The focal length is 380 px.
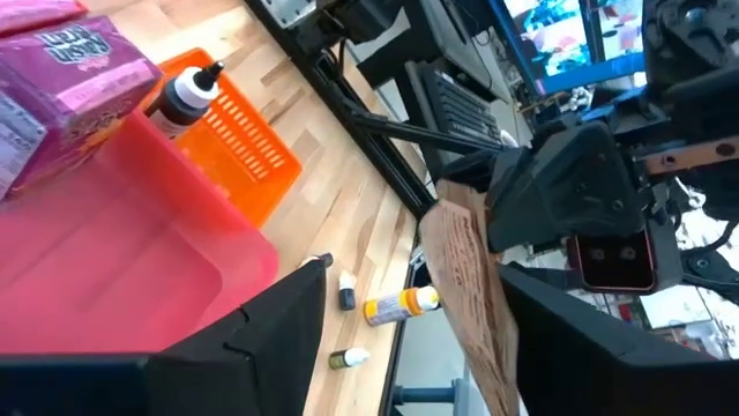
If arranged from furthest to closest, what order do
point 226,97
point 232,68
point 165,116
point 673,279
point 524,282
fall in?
point 232,68, point 226,97, point 165,116, point 673,279, point 524,282

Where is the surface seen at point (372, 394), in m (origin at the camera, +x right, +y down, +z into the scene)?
(0.000, 0.221, 0.450)

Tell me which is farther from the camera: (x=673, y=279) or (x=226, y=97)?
(x=226, y=97)

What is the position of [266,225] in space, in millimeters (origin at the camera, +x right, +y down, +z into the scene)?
(-117, 16, 411)

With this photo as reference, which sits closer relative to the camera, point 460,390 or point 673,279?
point 673,279

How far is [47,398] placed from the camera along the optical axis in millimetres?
36

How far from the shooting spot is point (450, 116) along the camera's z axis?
795 millimetres

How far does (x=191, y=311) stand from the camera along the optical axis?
0.312m

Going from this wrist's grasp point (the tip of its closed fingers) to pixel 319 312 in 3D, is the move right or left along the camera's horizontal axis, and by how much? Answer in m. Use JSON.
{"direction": "left", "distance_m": 0.024}

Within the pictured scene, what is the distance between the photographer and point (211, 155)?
1.250 ft

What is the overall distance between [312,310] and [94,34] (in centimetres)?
20.7

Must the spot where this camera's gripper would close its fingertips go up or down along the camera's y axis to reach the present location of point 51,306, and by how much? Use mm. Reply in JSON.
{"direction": "down", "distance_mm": 43}

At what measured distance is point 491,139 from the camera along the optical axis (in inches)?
40.18

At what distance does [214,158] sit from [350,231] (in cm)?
21.5

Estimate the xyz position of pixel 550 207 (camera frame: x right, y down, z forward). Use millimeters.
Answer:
(87, -2, 182)

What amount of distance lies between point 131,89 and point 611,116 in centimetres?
26.9

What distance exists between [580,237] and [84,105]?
0.289 meters

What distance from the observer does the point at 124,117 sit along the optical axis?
24.2 centimetres

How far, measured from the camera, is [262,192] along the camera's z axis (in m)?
0.395

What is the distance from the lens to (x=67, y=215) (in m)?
0.266

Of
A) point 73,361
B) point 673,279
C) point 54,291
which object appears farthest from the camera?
point 54,291

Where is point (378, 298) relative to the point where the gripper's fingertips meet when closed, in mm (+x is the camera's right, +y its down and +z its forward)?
(-3, 95, 382)

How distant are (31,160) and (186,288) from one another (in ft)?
0.511

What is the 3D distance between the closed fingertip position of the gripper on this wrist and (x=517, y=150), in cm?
14.2

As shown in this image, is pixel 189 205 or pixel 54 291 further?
pixel 189 205

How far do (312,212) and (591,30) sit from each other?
1.001 m

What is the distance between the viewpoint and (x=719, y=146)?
0.514 ft
